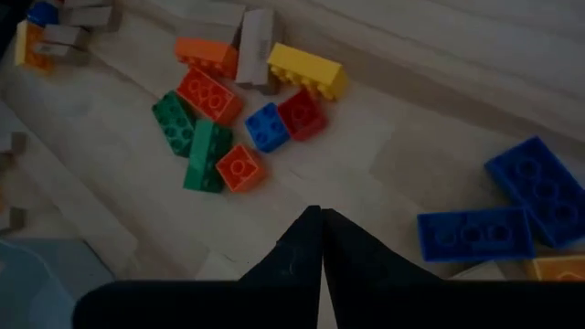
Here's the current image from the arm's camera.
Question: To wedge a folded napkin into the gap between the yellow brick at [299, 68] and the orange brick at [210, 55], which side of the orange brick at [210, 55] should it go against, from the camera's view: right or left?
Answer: right

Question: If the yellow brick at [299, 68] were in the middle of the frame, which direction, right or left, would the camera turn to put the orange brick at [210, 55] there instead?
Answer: left

